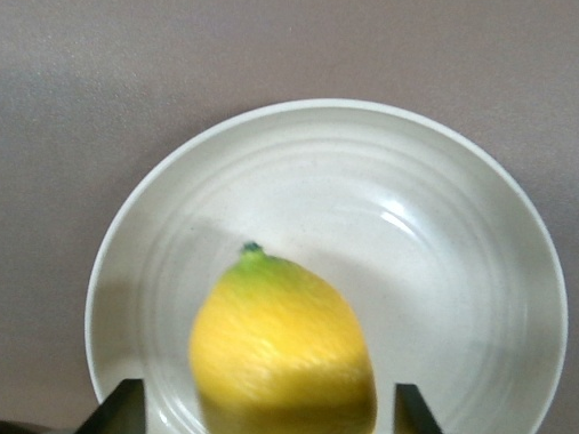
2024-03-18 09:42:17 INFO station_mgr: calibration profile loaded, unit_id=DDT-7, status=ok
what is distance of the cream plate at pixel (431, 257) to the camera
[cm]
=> approximately 18.8 cm
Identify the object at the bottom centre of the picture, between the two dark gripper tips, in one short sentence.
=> It is a yellow lemon with a green tip.
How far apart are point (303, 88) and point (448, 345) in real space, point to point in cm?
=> approximately 12.9 cm
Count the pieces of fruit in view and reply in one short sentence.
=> There is one piece of fruit.
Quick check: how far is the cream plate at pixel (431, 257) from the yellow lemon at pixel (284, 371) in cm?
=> approximately 8.4 cm
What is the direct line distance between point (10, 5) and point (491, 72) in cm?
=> approximately 19.8 cm
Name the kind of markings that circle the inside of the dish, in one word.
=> Rings
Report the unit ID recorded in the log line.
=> Unit ID DDT-7
